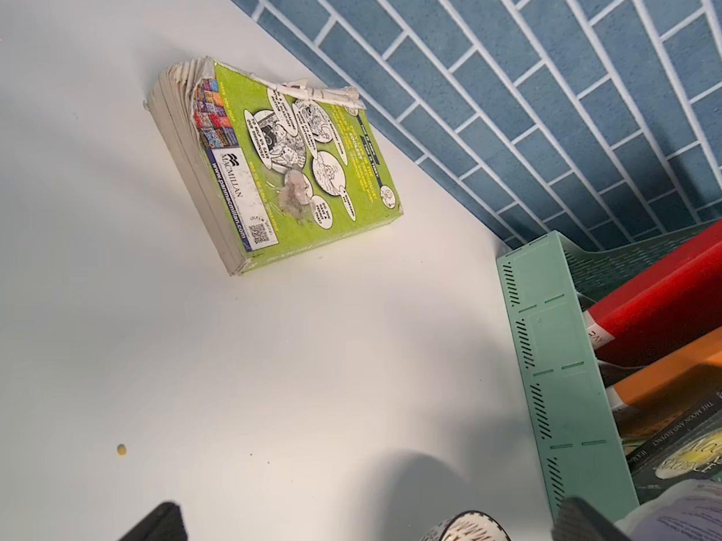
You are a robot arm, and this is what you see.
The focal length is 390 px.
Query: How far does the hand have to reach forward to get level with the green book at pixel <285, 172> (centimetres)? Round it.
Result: around 22 centimetres
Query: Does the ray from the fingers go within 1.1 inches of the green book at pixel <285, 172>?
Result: no
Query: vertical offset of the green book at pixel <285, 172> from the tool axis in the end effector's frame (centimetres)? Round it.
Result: 3 centimetres up
